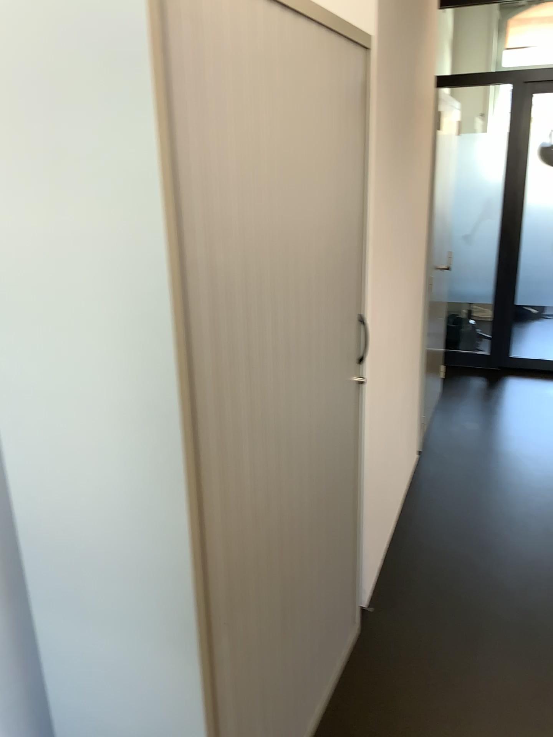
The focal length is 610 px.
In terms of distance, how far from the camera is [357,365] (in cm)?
187

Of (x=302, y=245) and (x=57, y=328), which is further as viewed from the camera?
(x=302, y=245)

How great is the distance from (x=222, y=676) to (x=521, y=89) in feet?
14.2

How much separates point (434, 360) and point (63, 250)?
12.5 ft

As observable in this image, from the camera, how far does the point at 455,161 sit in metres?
4.52

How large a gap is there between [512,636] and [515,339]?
123 inches

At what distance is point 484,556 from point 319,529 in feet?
3.94

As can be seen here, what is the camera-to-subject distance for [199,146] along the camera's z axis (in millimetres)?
938

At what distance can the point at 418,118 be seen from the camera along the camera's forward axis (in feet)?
8.58

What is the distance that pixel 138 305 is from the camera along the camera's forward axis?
0.92 m

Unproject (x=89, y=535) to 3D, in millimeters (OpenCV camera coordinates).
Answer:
(-340, 320, 1121)

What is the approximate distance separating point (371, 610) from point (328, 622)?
463mm

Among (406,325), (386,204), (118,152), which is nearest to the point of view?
(118,152)

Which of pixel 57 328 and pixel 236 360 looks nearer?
pixel 57 328

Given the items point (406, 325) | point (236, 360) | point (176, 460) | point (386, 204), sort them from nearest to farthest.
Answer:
point (176, 460)
point (236, 360)
point (386, 204)
point (406, 325)

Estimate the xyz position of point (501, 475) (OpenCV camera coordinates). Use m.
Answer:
(1.18, 0.60, 3.22)

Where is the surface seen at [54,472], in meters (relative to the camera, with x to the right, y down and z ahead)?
(-0.40, 0.20, 1.11)

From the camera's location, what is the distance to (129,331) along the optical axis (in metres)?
0.94

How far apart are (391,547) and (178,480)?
6.04 feet

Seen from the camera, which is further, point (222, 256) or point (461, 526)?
point (461, 526)

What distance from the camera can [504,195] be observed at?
4.45 metres

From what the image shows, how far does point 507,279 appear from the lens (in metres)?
4.63

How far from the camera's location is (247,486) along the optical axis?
48.5 inches
